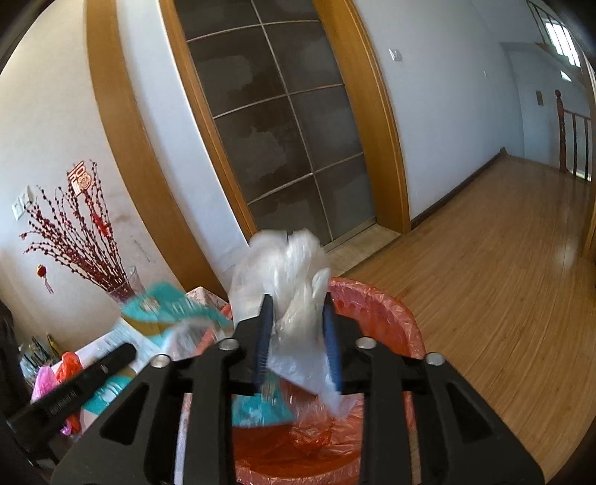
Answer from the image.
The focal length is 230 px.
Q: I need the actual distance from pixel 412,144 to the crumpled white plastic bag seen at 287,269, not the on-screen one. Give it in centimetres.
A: 152.2 cm.
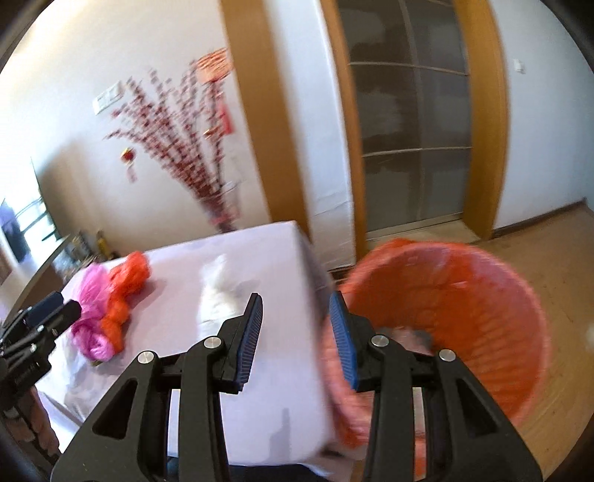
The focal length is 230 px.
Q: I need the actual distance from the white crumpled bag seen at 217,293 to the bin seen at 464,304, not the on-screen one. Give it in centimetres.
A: 36.1 cm.
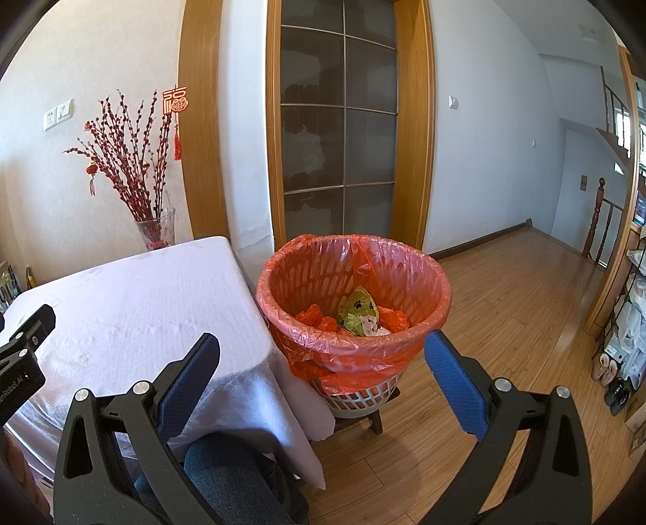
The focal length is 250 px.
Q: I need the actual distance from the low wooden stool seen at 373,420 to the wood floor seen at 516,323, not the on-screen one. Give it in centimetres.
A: 109.1 cm.
